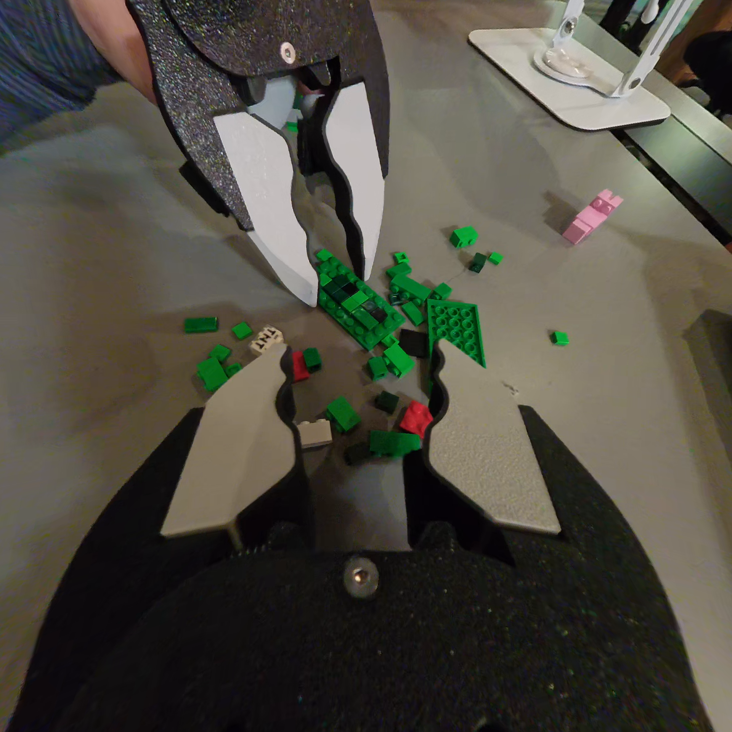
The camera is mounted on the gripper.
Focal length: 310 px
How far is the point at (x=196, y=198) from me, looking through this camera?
About 21.4 cm

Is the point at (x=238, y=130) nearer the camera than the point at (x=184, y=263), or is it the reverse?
The point at (x=238, y=130)

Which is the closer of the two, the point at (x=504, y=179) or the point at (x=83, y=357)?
The point at (x=83, y=357)

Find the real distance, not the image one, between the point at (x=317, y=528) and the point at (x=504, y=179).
About 30.4 cm

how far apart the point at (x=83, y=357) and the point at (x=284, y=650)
About 18.0 cm

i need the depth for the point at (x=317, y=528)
About 13.5 cm

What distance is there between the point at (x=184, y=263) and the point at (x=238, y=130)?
About 9.8 cm

